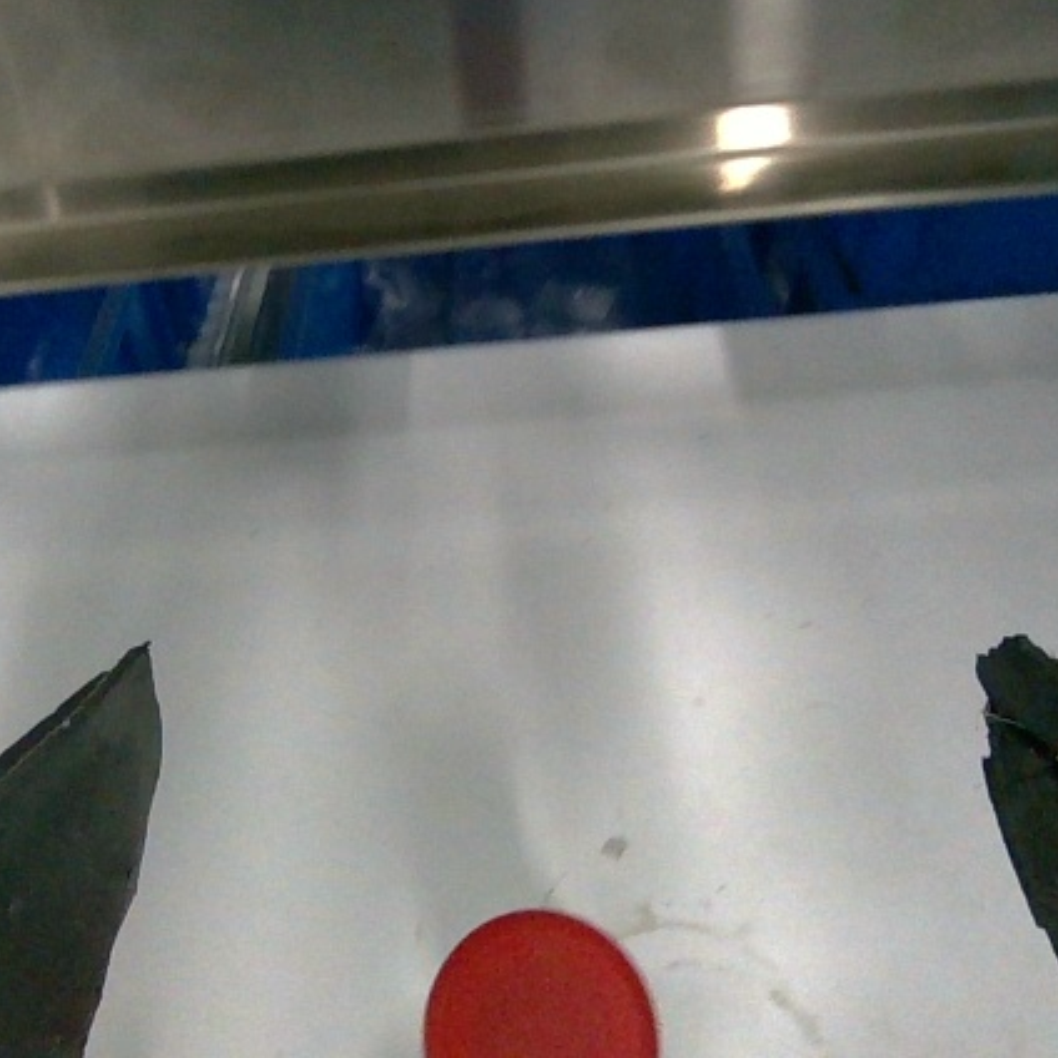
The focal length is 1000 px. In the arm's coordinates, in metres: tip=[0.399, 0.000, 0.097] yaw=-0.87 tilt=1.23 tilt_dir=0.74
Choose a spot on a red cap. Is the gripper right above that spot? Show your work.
Red cap: at (542, 991)
Going straight down, the gripper lands at: (593, 948)
Gap right in the picture: about -0.009 m
Gap up in the picture: about -0.006 m
Picture right, in the arm's axes = (cos(yaw), sin(yaw)) = (cos(-0.87), sin(-0.87)) = (0.645, -0.764)
Picture up, in the arm's axes = (-sin(yaw), cos(yaw)) = (0.764, 0.645)
Move = gap right * picture right + gap up * picture up = -0.009 * (0.645, -0.764) + (-0.006) * (0.764, 0.645) = (-0.010, 0.003) m
Target = tip + move = (0.399, 0.000) + (-0.010, 0.003) = (0.389, 0.003) m
Length of the move = sqrt((-0.010)^2 + 0.003^2) = 0.010 m
Lined up (within 0.02 m)? 0.010 < 0.02, so yes
